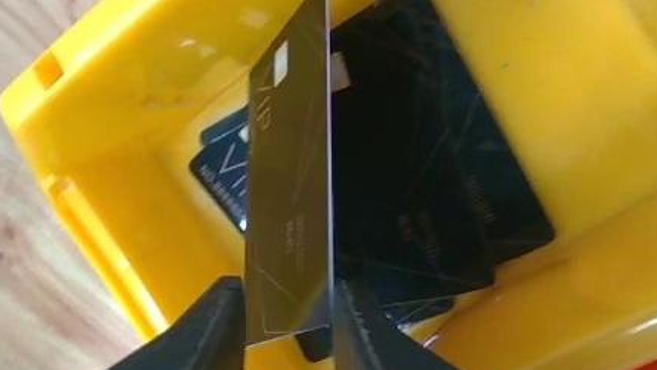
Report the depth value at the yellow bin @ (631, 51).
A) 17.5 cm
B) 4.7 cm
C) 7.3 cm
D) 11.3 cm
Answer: A
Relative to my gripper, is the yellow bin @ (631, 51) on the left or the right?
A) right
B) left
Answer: A
